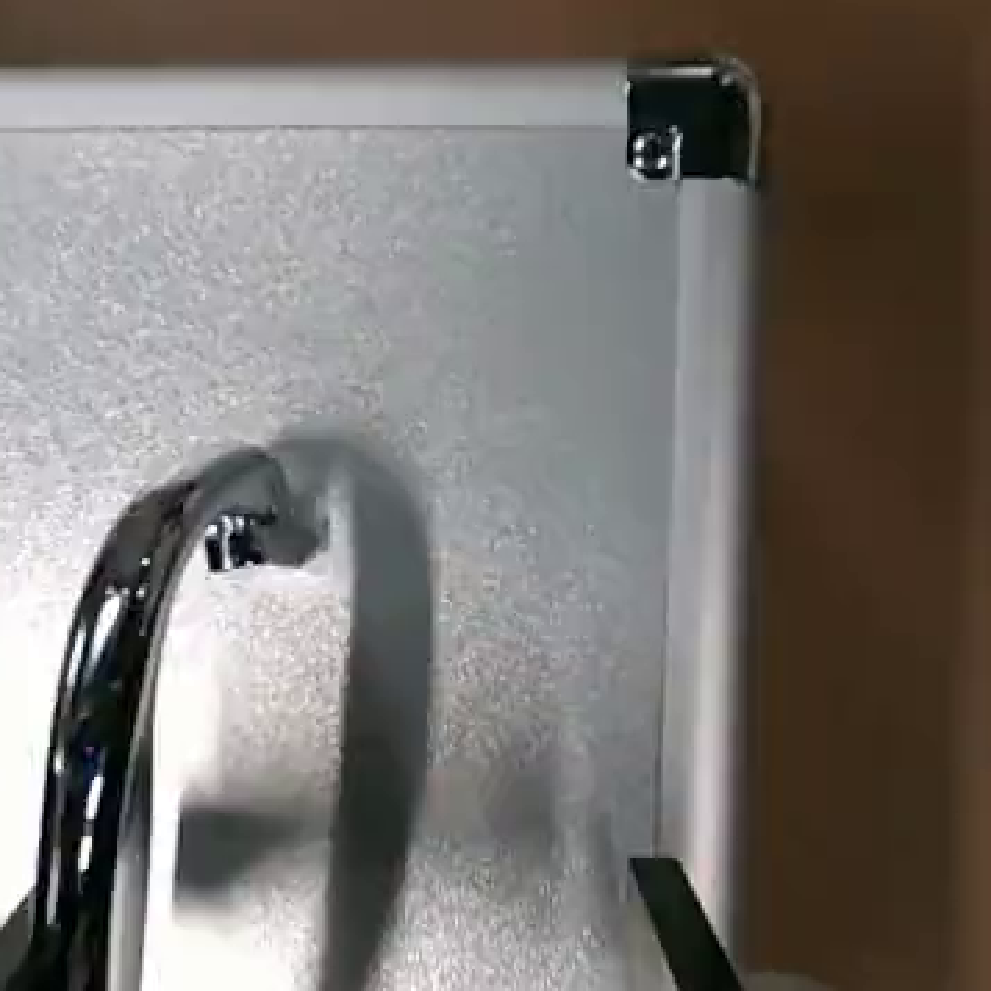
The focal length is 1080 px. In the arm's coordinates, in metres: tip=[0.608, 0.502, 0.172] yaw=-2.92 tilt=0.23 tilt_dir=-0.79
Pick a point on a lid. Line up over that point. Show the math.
Lid: pixel (276, 589)
Where the gripper would land: (382, 869)
Error right in the picture ~ -0.016 m
Error up in the picture ~ 0.044 m
Picture right, in the arm's axes = (cos(yaw), sin(yaw)) = (cos(-2.92), sin(-2.92)) = (-0.976, -0.220)
Picture up, in the arm's axes = (-sin(yaw), cos(yaw)) = (0.220, -0.976)
Move = error right * picture right + error up * picture up = -0.016 * (-0.976, -0.220) + 0.044 * (0.220, -0.976) = (0.025, -0.039) m
Target = tip + move = (0.608, 0.502) + (0.025, -0.039) = (0.633, 0.463) m
Distance to move = sqrt(0.025**2 + (-0.039)**2) = 0.046 m
Lined up before moving (within 0.02 m)? 0.046 >= 0.02, so no
